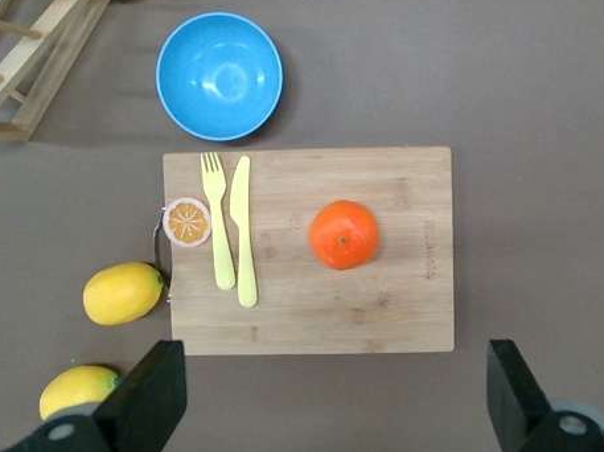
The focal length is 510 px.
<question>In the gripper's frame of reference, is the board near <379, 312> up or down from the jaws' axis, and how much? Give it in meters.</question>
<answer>The gripper should go 0.152 m down.</answer>
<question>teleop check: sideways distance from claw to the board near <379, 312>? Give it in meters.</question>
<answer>Around 0.021 m right.</answer>
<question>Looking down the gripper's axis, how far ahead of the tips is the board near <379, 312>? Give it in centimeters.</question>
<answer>Estimated 41.3 cm.</answer>
